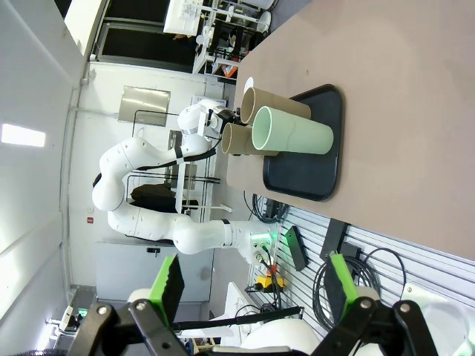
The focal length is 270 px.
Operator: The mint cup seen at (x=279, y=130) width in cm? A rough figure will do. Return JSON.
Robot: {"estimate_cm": 7}
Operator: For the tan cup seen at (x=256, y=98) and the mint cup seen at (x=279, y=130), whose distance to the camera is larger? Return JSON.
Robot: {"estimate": "tan cup"}
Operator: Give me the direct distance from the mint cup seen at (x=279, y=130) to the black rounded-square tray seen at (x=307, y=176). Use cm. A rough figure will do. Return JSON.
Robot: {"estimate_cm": 19}
